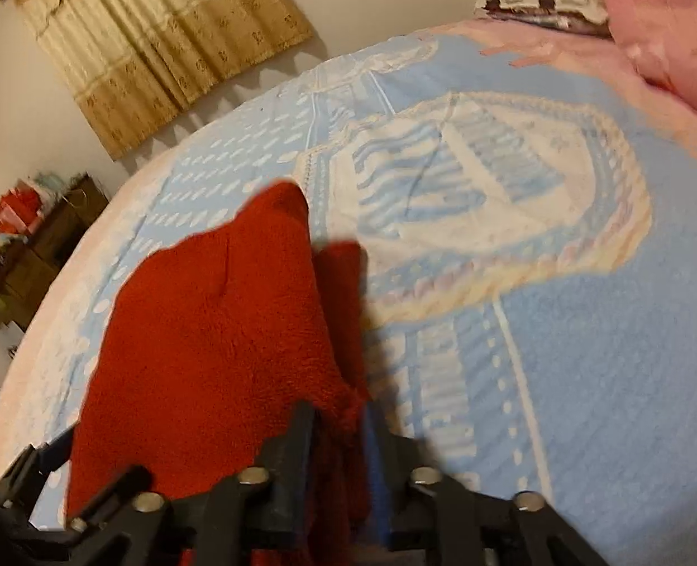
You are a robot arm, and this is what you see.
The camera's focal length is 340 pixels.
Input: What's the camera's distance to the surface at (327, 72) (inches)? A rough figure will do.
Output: about 33 inches
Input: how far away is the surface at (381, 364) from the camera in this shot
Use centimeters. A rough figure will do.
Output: about 17 centimeters
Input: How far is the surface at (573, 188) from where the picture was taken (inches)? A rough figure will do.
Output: about 8 inches
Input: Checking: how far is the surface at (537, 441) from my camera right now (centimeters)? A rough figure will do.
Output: about 11 centimeters
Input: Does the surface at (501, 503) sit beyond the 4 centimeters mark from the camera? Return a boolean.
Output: true
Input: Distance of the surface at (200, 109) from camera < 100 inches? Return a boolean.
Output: true
